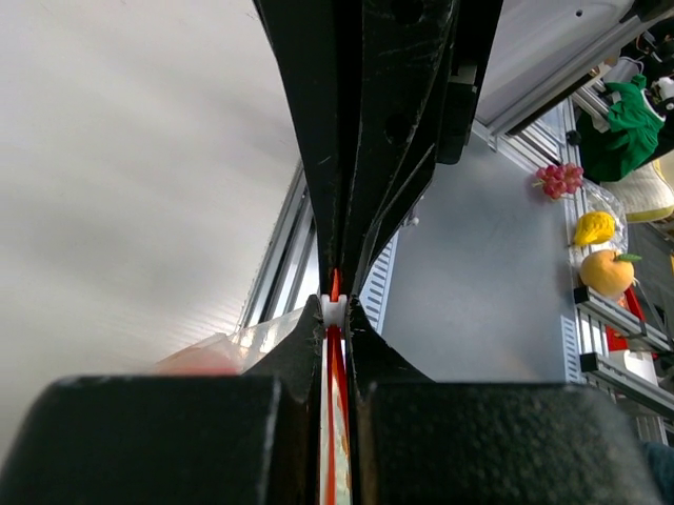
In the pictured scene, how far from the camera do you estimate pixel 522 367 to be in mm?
576

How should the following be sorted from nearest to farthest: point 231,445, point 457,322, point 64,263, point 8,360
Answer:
1. point 231,445
2. point 8,360
3. point 64,263
4. point 457,322

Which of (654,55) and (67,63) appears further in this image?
(654,55)

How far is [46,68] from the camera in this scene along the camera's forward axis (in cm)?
38.6

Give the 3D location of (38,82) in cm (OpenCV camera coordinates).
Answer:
(-28.0, -16.0, 37.7)

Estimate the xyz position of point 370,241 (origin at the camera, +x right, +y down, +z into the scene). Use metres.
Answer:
(0.011, -0.005, 0.154)

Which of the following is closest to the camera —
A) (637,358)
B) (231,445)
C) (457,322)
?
(231,445)

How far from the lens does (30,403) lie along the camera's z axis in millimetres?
290

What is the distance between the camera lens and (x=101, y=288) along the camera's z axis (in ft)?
1.118

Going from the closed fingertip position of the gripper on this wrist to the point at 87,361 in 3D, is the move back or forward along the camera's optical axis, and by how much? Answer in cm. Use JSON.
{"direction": "forward", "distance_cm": 16.7}

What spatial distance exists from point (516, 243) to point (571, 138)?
0.454 m

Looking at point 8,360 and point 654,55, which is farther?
point 654,55

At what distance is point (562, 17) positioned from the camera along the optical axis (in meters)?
0.373

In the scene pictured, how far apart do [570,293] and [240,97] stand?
621 millimetres

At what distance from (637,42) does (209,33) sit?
4.037 feet

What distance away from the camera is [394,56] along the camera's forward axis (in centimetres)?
10.9

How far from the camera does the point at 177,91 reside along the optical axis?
453 millimetres

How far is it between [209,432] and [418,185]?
14.0 cm

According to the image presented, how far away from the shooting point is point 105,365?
32.2 cm

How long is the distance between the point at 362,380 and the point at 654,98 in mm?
1434

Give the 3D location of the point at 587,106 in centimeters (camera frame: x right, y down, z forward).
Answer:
(67.9, -41.0, 112.2)

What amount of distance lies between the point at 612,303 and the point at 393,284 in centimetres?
46.6

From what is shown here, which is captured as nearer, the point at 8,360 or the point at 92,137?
the point at 8,360

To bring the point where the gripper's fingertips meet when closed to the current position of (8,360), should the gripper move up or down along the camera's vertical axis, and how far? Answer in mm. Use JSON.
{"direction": "down", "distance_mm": 57}

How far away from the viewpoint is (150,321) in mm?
352

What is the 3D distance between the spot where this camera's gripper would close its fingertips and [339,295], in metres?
0.004

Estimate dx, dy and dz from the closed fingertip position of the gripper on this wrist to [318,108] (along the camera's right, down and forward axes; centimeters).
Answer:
(-0.5, -6.3, -2.4)
